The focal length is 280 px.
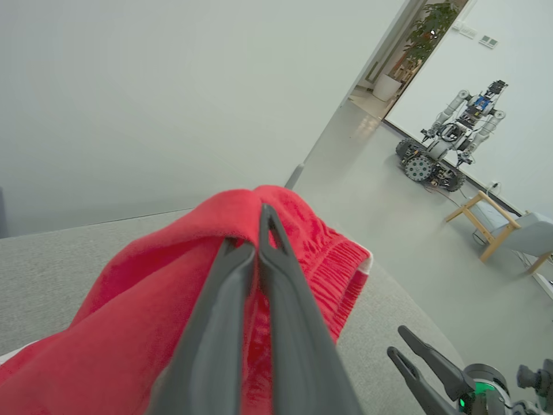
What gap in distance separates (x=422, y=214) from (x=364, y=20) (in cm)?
180.4

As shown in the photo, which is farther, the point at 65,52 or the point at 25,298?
the point at 65,52

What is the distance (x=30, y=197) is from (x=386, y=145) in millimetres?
3324

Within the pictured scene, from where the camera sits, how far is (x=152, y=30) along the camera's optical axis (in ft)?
1.495

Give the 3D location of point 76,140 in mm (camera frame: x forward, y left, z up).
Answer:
(504, 392, 132)

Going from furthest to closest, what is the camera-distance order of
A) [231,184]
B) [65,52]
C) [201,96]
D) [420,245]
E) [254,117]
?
1. [420,245]
2. [231,184]
3. [254,117]
4. [201,96]
5. [65,52]

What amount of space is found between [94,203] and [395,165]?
2.804 metres

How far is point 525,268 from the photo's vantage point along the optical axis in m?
2.319

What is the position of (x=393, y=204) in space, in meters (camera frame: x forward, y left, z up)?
(2.157, -0.853, 0.023)

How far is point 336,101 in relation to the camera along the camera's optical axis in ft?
3.298

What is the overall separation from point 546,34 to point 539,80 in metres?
0.408

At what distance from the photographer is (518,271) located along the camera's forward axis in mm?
2232

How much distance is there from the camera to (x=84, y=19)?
14.97 inches

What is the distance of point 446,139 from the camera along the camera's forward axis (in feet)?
9.309

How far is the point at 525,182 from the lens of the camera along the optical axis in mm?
2940

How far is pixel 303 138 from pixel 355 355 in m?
0.774

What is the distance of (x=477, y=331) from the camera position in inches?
57.52

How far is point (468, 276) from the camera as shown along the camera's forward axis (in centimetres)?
183.5

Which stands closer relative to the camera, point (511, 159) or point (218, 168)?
point (218, 168)

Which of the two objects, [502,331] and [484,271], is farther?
[484,271]

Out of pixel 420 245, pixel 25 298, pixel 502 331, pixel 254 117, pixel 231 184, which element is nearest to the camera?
pixel 25 298

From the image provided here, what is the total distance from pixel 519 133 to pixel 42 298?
3837 millimetres

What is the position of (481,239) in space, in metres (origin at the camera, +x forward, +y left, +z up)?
(2.327, -1.593, -0.248)
